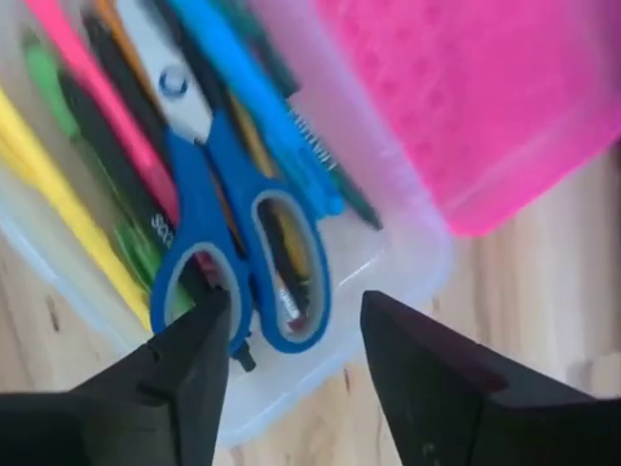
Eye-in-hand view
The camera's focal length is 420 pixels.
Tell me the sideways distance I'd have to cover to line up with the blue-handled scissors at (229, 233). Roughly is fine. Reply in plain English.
Probably 2 cm left.
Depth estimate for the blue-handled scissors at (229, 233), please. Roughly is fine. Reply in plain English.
The camera is 16 cm from the blue-handled scissors at (229, 233).
